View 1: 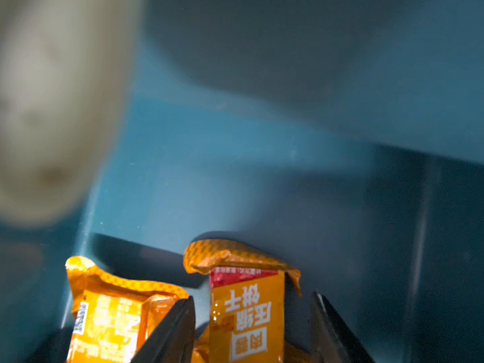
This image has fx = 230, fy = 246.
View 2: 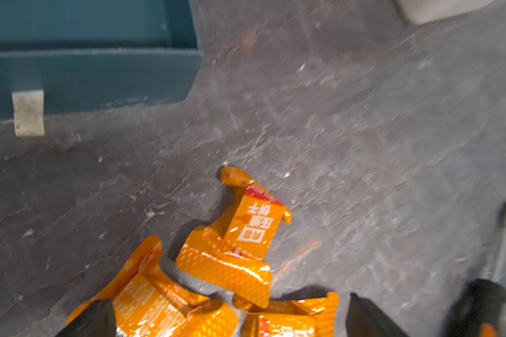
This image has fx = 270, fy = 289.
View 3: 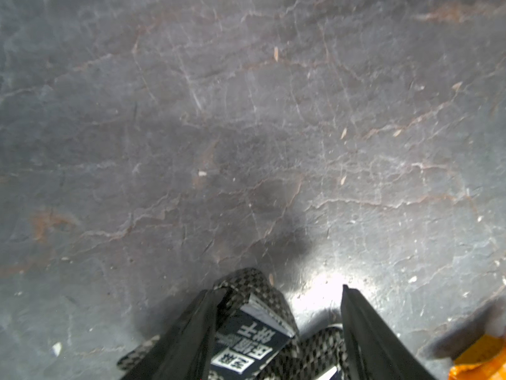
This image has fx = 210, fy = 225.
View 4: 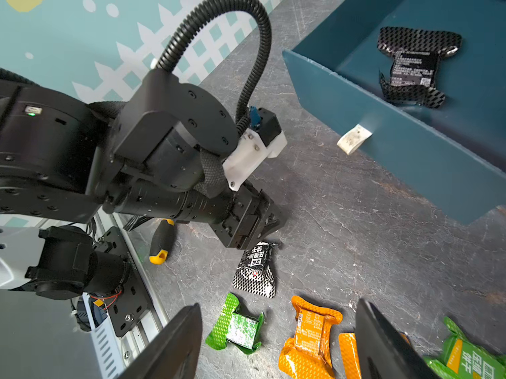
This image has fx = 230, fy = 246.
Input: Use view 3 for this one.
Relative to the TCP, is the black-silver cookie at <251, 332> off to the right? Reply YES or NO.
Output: NO.
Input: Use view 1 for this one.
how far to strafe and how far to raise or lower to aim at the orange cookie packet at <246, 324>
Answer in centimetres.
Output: 0.1 centimeters left, 0.4 centimeters down.
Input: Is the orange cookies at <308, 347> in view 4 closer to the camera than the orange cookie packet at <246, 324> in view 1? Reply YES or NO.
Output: NO.
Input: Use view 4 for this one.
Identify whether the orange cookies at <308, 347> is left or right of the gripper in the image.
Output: Right.
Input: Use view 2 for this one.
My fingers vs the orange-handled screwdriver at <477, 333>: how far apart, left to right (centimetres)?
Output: 21.7 centimeters right.
